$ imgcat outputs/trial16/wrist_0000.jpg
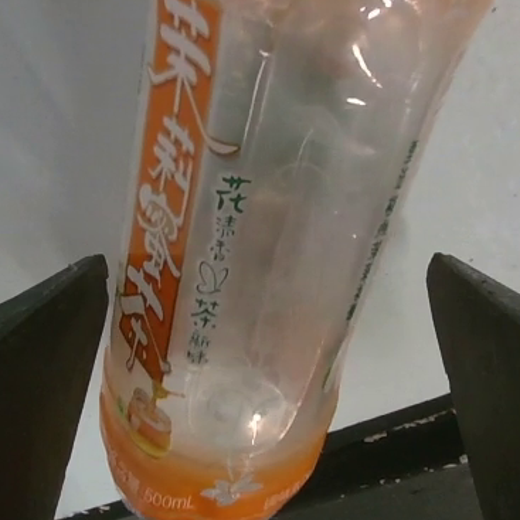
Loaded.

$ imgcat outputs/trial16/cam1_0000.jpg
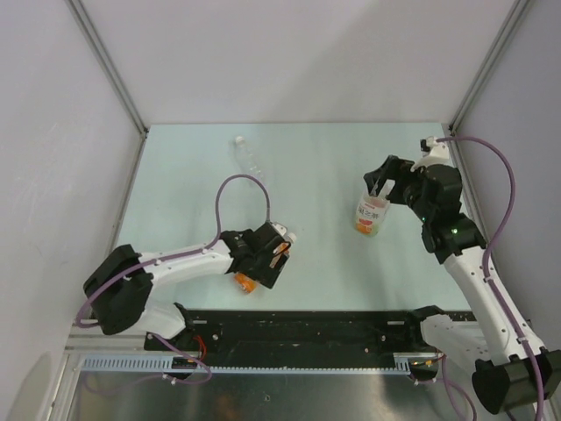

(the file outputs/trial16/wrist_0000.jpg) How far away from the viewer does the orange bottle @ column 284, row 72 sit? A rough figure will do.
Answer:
about 9 cm
